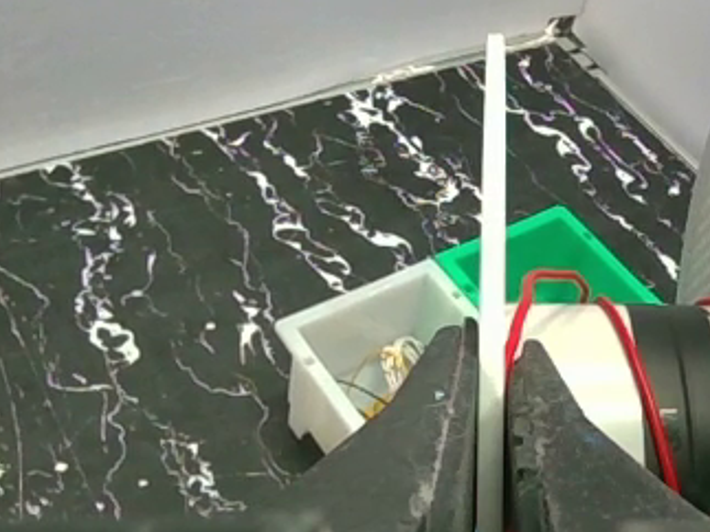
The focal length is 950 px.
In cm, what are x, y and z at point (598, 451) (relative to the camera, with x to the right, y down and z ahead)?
(2.5, 1.9, 9.5)

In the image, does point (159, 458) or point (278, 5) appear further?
point (278, 5)

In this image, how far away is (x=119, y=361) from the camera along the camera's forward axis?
65.7 centimetres

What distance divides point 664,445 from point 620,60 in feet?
2.863

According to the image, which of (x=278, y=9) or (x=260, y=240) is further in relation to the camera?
(x=278, y=9)

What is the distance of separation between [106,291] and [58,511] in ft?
0.552

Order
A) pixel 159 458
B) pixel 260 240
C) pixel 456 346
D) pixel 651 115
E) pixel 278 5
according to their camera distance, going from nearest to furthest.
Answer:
pixel 456 346, pixel 159 458, pixel 260 240, pixel 278 5, pixel 651 115

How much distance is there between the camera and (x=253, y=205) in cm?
76.9

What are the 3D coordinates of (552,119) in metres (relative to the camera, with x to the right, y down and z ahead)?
(0.191, -0.140, 0.893)

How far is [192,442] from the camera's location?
0.622 meters

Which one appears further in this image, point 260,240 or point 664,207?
point 664,207

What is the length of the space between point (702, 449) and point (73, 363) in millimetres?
537

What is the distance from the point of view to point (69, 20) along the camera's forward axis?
2.391 ft

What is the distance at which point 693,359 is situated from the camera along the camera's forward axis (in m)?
0.184

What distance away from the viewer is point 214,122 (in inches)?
32.65

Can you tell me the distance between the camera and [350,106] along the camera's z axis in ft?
2.848

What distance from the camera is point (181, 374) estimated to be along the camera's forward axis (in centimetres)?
65.4

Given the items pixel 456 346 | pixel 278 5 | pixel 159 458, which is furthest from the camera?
pixel 278 5

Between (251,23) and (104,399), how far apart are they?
34.0cm

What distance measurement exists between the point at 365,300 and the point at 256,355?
0.323 feet

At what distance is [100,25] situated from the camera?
0.742 metres

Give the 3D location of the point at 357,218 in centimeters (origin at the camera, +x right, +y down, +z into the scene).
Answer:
(0.5, -3.8, 77.2)

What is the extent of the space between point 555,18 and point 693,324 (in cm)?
86.4
